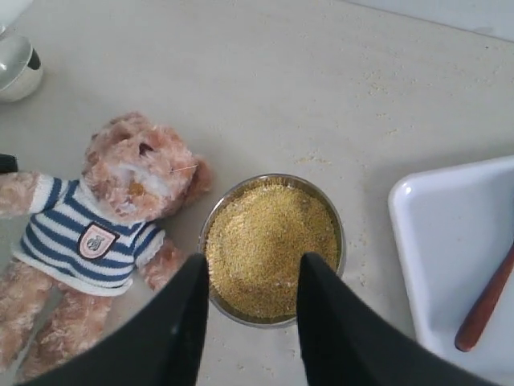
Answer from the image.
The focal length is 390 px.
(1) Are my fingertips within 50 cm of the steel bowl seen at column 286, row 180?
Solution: yep
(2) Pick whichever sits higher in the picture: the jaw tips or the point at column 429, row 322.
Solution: In the picture, the jaw tips appear higher than the point at column 429, row 322.
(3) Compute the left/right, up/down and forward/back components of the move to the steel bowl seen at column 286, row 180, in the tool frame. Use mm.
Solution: You'd move 34 mm right, 67 mm down and 257 mm forward.
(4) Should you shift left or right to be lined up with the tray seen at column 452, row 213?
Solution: Right, I think.
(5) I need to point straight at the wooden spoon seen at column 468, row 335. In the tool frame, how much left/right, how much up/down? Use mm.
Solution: Shift 176 mm right and 163 mm down.
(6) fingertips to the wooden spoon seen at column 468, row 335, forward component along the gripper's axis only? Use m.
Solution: About 0.156 m.
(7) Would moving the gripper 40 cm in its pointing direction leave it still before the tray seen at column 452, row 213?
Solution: nope
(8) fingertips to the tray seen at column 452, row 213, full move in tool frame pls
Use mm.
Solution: Measured from the fingertips in the gripper frame, the tray seen at column 452, row 213 lies 189 mm right, 93 mm down and 237 mm forward.
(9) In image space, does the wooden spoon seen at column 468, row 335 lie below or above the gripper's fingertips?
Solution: In the image, the wooden spoon seen at column 468, row 335 is below the gripper's fingertips.
